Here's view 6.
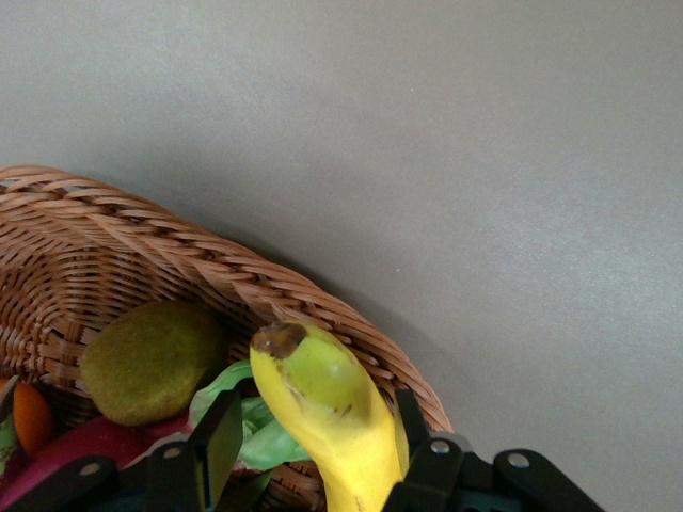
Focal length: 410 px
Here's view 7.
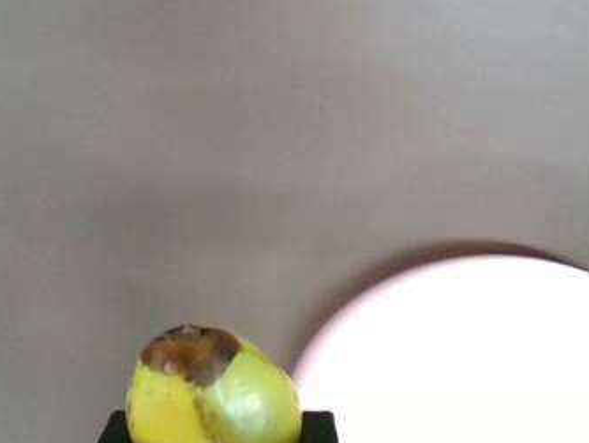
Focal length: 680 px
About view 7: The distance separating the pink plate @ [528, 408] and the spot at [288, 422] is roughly 245 millimeters.
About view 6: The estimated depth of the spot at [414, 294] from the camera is 230 millimeters.
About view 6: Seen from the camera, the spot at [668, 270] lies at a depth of 209 millimeters.
